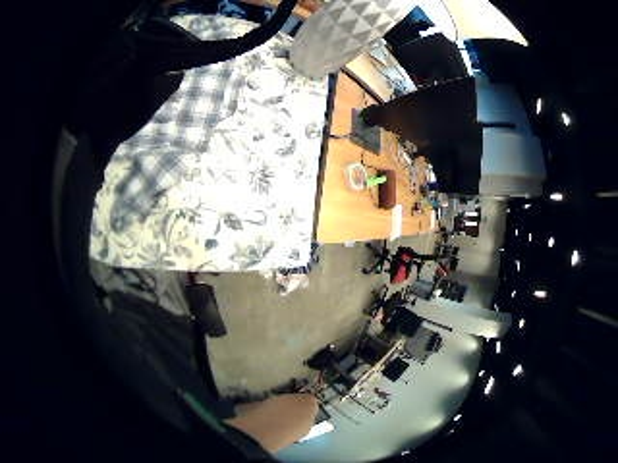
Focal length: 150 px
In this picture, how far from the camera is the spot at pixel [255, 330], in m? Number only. 1.330
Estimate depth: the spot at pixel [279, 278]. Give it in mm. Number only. 1351
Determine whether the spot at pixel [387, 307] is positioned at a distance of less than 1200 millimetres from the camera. No
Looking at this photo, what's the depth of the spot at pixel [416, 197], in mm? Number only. 1125
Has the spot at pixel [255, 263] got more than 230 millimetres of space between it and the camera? Yes
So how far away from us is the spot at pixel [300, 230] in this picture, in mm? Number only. 431
